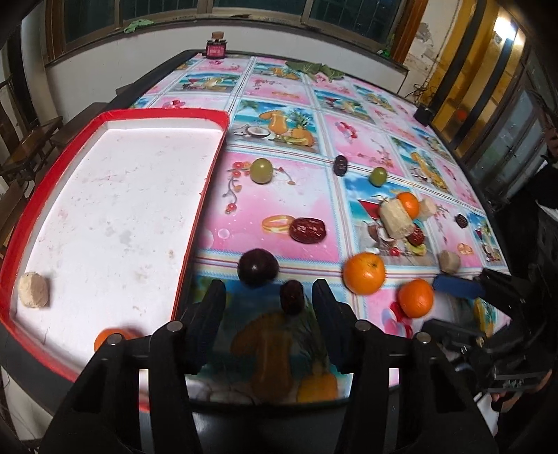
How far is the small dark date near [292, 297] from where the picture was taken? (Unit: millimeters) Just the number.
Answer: 146
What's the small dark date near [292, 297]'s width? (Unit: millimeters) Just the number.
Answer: 18
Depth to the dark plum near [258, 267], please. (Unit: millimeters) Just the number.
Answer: 146
